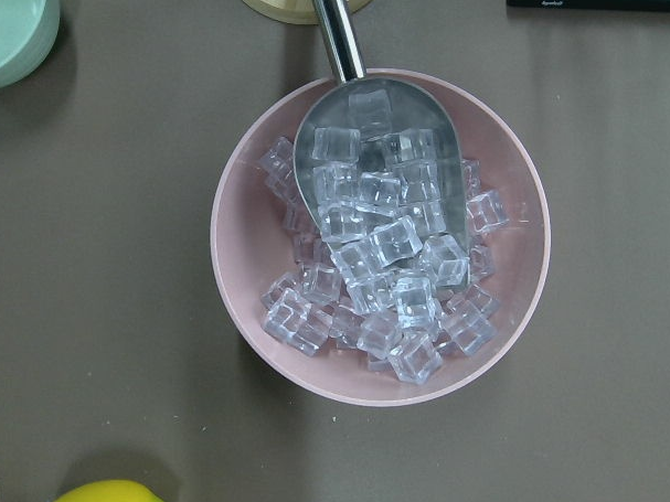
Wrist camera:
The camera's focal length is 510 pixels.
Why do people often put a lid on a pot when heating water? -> A lid traps heat and steam, so the water boils sooner.
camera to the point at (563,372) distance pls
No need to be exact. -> 384 mm
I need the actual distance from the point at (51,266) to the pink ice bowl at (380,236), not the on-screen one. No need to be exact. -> 266 mm
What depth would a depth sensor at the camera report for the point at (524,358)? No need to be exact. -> 385 mm
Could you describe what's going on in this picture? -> A pink bowl full of clear ice-like cubes sits on a grey-brown surface, seen from above, with a metal scoop resting in it. Parts of other things show at the edges, including something pale green, something yellow and something black.
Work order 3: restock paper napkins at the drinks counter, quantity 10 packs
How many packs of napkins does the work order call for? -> 10 packs
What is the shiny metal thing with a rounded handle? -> It is a metal scoop.
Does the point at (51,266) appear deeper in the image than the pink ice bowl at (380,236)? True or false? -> True
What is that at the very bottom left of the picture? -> A rounded yellow object, partly cut off
